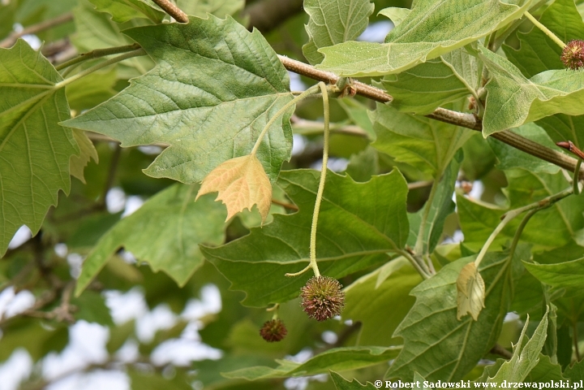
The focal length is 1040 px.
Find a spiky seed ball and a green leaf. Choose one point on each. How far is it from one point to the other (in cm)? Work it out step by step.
Spiky seed ball: at (322, 297), depth ≈ 40.9 cm
Green leaf: at (200, 99), depth ≈ 43.0 cm
Gap across the image ≈ 9.4 cm
Depth gap = 43.0 − 40.9 = 2.1 cm
Straight-line distance = √(gap across the image² + depth gap²) = √(9.4² + 2.1²) = 9.6 cm
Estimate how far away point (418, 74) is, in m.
0.435
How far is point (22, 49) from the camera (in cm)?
44.9
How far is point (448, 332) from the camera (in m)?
0.475
